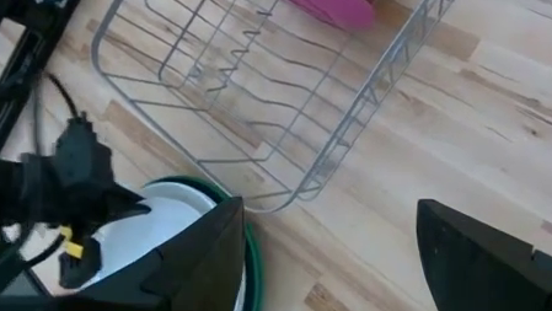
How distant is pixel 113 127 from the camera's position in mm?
630

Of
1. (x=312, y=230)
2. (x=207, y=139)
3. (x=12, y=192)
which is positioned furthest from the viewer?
(x=207, y=139)

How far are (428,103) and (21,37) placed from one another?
0.722 metres

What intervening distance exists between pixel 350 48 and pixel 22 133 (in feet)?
2.002

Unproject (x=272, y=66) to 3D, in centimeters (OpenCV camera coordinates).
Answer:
(-0.4, -11.4, 51.4)

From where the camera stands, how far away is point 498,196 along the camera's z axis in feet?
1.246

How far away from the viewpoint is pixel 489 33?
0.403 m

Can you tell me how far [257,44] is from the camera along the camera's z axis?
528 millimetres

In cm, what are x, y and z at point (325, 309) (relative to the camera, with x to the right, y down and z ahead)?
(5.5, 17.0, 44.0)

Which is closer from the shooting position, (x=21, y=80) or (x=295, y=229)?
(x=295, y=229)

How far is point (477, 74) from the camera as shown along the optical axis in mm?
404

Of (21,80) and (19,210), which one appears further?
(21,80)

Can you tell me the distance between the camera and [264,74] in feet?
1.698

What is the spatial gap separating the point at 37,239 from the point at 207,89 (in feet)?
1.311

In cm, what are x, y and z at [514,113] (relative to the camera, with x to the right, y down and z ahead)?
(23.8, -4.2, 38.3)

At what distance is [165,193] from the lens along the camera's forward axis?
1.672ft

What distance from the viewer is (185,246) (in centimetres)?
7.6

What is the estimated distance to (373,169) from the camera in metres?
0.440

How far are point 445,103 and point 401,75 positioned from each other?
0.191 ft

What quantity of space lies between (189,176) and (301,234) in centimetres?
17.8

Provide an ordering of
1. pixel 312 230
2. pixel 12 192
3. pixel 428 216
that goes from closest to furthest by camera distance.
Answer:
pixel 428 216
pixel 12 192
pixel 312 230

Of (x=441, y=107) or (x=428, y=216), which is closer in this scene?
(x=428, y=216)

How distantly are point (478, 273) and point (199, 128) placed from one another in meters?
0.505
